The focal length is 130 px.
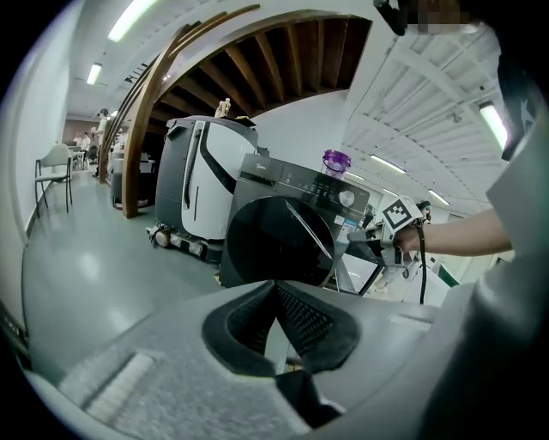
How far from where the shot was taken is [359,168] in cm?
416.6

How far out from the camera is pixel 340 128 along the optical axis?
161.5 cm

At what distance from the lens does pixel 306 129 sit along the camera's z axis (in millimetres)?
1652

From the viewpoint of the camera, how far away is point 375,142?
2475mm

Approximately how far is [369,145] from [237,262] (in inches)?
162.74

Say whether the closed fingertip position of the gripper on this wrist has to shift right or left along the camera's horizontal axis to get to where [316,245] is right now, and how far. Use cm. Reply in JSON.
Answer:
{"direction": "right", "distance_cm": 17.2}

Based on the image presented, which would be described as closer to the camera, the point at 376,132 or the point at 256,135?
the point at 256,135

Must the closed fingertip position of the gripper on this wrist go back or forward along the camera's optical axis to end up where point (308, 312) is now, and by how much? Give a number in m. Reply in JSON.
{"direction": "back", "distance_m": 0.039}

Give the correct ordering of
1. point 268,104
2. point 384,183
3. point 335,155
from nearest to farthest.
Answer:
1. point 335,155
2. point 268,104
3. point 384,183

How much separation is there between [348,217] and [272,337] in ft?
2.449

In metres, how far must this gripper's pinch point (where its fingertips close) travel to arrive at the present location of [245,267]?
0.606

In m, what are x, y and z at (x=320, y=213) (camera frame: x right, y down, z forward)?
(0.194, -0.022, 0.519)

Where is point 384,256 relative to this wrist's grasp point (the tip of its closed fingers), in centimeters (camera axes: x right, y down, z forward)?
(25.2, 3.5, 13.3)

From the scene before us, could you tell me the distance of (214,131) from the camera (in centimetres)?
67.3

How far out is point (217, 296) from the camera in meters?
0.079

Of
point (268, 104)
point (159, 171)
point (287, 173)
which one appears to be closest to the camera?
point (287, 173)

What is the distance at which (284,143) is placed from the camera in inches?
68.78

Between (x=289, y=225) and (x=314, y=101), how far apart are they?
6.914ft

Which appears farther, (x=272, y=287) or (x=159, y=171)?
(x=159, y=171)

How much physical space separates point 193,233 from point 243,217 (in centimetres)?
51.1

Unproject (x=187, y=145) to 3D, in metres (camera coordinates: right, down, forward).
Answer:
(-0.558, -0.476, 0.687)

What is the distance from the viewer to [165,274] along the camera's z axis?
0.706 m

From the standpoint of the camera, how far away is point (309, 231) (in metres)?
0.503

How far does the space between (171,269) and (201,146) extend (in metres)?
0.871

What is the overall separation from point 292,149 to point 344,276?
1794mm

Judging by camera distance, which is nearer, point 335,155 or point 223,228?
point 335,155

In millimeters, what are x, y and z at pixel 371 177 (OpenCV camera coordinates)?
(3667, -1559, 4093)
